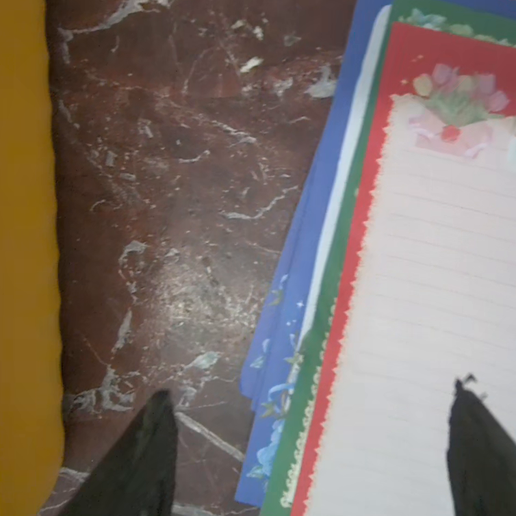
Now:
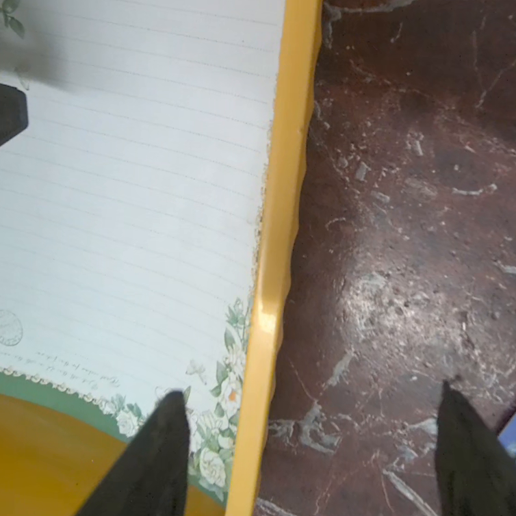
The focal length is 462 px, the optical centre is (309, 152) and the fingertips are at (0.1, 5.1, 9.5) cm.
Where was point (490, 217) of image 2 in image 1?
[210, 176]
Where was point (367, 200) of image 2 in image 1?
[118, 181]
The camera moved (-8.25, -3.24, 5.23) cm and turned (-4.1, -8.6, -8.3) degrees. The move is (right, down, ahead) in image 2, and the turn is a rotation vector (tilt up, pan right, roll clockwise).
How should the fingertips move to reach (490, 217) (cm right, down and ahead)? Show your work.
In image 1: (210, 176)
Lens distortion: small
Without the rotation = (210, 176) rotated by (4.1, 8.6, 8.3) degrees = (281, 134)
Disparity in x = 281 − 490 = -209 px
Pixels from centre = 281 − 309 = -28 px
Depth = (focal length × move right − pixels from centre × move ahead) ÷ disparity = (462 × (-8.25) − (-28) × 5.23) ÷ (-209) = (-3811.5 − (-146.44)) ÷ (-209) = -3665.06 ÷ (-209) = 17.5 cm
Right of the camera ≈ 6.9 cm
Down from the camera ≈ 2.3 cm
From the fingertips = (right, down, depth) − fingertips = (6.9, 2.3, 17.5) − (0.1, 5.1, 9.5) = (6.8, -2.8, 8.0) cm
Between the fingers? no
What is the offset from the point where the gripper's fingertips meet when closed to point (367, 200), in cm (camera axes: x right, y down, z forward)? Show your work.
In image 1: (118, 181)
Lens distortion: small
Without the rotation = (118, 181) rotated by (4.1, 8.6, 8.3) degrees = (195, 126)
Disparity in x = 195 − 367 = -172 px
Pixels from centre = 195 − 309 = -114 px
Depth = (focal length × move right − pixels from centre × move ahead) ÷ disparity = (462 × (-8.25) − (-114) × 5.23) ÷ (-172) = (-3811.5 − (-596.22)) ÷ (-172) = -3215.28 ÷ (-172) = 18.7 cm
Right of the camera ≈ 2.4 cm
Down from the camera ≈ 1.8 cm
From the fingertips = (right, down, depth) − fingertips = (2.4, 1.8, 18.7) − (0.1, 5.1, 9.5) = (2.3, -3.3, 9.2) cm
Between the fingers? no
